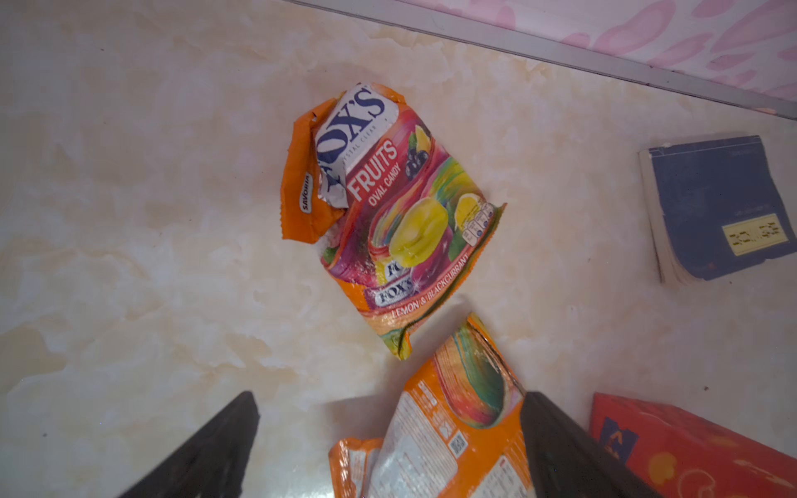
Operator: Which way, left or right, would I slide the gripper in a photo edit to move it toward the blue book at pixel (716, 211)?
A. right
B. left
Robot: A
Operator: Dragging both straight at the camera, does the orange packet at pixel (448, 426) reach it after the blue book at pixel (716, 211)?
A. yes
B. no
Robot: B
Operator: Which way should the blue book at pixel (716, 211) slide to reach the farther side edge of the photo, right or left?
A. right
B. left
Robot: B
